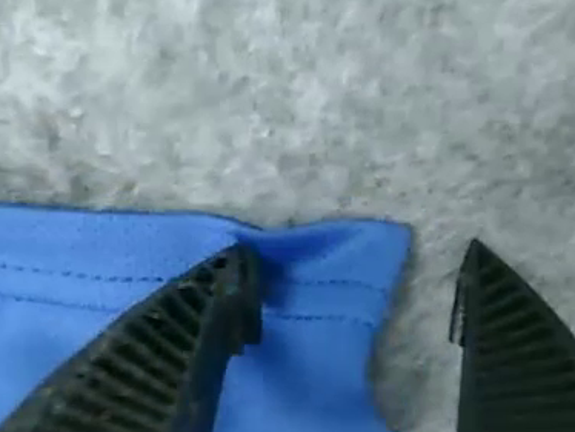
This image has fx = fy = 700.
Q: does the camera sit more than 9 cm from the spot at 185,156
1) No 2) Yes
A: 2
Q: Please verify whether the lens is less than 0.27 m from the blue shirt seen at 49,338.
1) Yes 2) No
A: 1
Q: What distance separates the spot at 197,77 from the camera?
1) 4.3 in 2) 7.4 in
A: 1
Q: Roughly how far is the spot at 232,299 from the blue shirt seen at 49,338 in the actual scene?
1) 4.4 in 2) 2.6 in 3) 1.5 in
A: 3
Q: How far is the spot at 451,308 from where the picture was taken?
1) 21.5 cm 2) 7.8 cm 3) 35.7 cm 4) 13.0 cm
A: 4
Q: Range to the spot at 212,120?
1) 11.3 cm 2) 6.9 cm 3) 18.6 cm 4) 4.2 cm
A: 1
